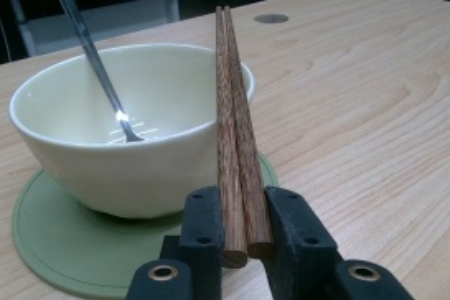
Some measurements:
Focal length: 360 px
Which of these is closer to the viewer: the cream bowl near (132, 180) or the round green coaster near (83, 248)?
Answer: The cream bowl.
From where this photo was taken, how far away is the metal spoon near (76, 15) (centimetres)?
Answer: 22 cm.
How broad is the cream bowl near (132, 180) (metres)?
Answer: 0.08 m.
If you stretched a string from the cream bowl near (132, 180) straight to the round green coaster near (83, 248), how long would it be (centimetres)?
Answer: 6 cm.
